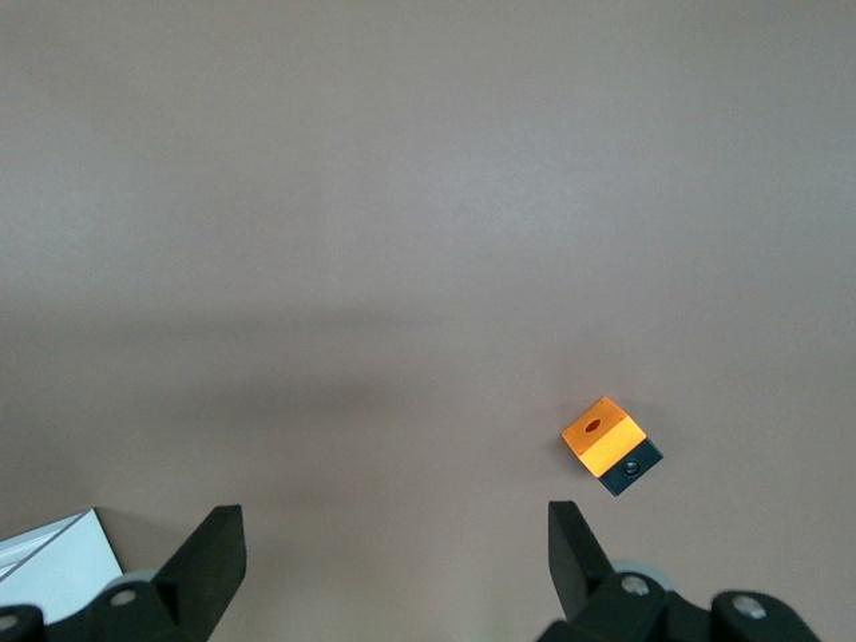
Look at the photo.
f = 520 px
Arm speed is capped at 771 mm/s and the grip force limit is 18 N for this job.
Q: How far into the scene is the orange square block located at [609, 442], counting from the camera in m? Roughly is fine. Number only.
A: 0.55
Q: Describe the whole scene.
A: A plain grey-beige surface fills most of the view, with soft shadows and reflections across it. A small orange and black block lies right of centre, and part of a white, box-like object shows at the lower left. Two black gripper fingers reach in from the bottom edge.
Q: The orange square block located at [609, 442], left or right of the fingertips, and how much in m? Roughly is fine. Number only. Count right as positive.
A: +0.20
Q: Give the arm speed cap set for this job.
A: The arm speed cap is 771 mm/s.
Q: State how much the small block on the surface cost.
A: Can't tell from the photo.
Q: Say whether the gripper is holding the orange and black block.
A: No, the block is lying on the surface beyond the gripper fingers.
